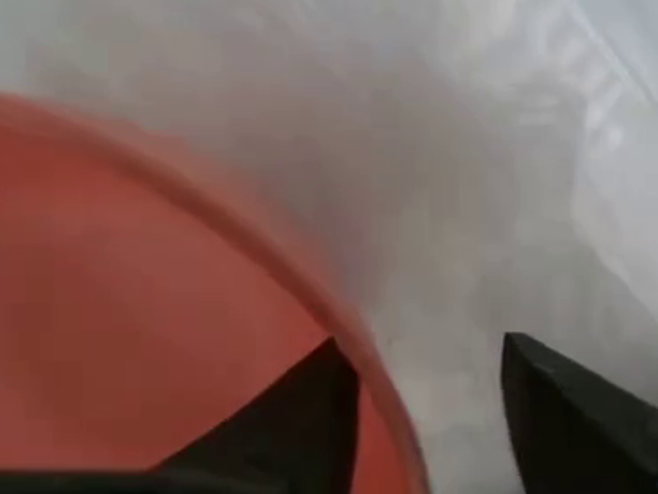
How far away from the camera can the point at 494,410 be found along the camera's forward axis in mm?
173

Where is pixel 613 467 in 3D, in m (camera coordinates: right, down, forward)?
(0.032, 0.025, 0.062)

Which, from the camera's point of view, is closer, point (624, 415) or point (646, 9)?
point (624, 415)

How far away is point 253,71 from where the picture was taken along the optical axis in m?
0.14

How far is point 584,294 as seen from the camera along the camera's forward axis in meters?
0.16

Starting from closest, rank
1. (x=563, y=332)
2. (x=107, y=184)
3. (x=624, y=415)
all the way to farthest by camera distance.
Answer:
(x=624, y=415)
(x=107, y=184)
(x=563, y=332)

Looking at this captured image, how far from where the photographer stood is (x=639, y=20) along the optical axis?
0.13m

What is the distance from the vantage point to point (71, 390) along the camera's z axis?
0.15 metres

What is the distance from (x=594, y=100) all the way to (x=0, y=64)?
0.14m

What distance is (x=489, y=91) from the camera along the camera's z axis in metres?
0.14

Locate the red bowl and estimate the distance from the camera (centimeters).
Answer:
[13, 289], 13.8 centimeters

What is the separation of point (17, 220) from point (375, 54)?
8.8 cm

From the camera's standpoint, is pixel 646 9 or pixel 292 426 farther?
pixel 646 9

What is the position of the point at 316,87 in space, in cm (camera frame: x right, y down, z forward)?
(-0.3, -3.9, 14.5)

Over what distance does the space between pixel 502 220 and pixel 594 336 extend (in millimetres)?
45

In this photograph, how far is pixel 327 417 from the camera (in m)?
0.07

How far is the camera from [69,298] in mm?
140
